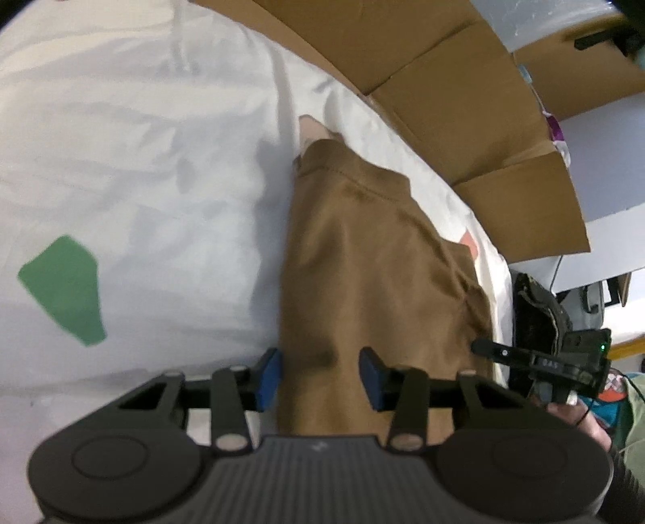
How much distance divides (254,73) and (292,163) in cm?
9.6

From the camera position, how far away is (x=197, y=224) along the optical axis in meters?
0.151

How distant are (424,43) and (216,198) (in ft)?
1.159

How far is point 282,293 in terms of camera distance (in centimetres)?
16.8

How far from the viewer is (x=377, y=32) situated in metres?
0.283

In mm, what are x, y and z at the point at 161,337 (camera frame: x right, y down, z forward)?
(-75, 25, 126)

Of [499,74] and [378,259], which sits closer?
[378,259]

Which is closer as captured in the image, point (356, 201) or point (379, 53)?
point (356, 201)

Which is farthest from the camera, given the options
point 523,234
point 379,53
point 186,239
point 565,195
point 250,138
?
point 523,234

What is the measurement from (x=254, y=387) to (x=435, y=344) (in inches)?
7.57

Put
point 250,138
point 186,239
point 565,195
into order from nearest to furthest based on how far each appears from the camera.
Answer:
point 186,239 < point 250,138 < point 565,195

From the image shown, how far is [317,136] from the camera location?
0.233 metres

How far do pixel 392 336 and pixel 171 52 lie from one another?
0.879 ft

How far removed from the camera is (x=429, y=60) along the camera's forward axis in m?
0.295

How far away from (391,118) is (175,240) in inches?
14.87

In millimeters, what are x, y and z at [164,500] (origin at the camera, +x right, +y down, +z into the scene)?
(-28, 38, 37)

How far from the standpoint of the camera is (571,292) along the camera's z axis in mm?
719

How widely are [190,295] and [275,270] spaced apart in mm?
56

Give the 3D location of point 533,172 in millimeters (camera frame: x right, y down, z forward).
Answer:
(336, -177, 352)

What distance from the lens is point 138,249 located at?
0.127 metres

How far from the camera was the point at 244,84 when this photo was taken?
0.628 ft

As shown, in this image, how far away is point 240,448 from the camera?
56mm

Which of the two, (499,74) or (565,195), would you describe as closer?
(499,74)
